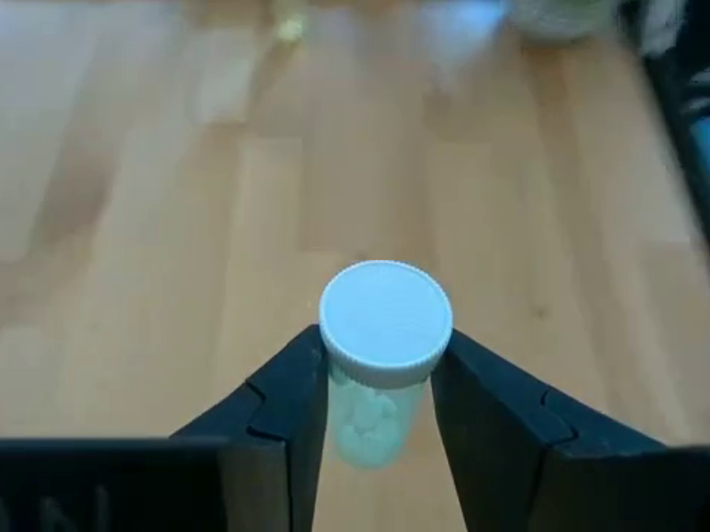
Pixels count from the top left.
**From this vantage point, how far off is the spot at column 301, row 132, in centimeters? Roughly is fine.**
39 centimeters

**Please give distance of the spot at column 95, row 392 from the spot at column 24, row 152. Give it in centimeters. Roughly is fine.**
21 centimeters

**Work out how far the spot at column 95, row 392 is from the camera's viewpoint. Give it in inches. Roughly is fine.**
11 inches

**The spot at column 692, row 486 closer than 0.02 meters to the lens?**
no

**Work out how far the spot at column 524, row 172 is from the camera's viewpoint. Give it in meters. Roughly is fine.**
0.37 meters

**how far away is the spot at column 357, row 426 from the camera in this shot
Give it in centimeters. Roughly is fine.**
11 centimeters

